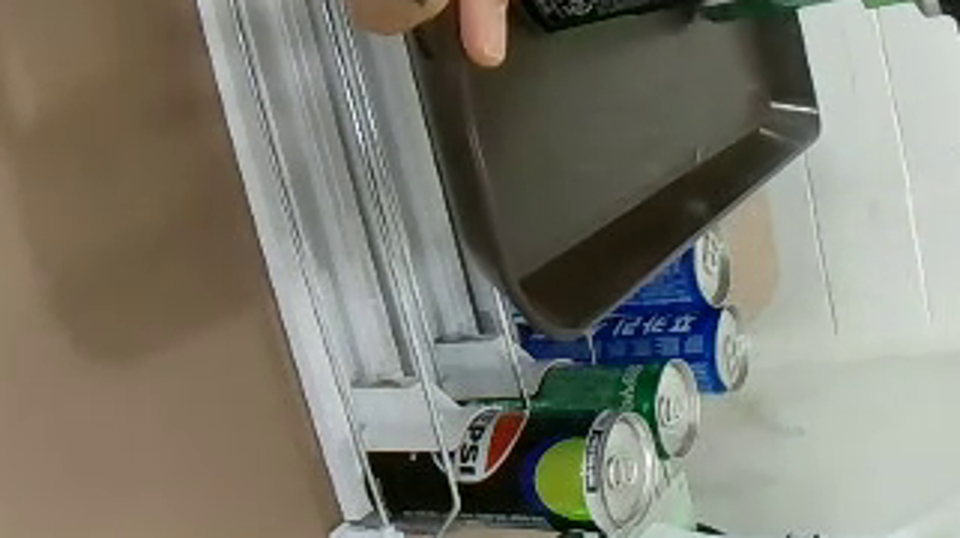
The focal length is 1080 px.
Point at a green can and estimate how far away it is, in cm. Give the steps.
Location: (656, 390)
Endpoints: (554, 365), (697, 417)
Apparent span = √((697 - 554)² + (417 - 365)²) = 152 px
Physical span ≈ 7.8 cm
Depth = focal length · physical span / apparent span = 1080 · 7.8 / 152 = 55.4 cm
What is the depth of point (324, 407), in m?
0.51
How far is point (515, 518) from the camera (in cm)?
48.5
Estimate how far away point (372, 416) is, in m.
0.52
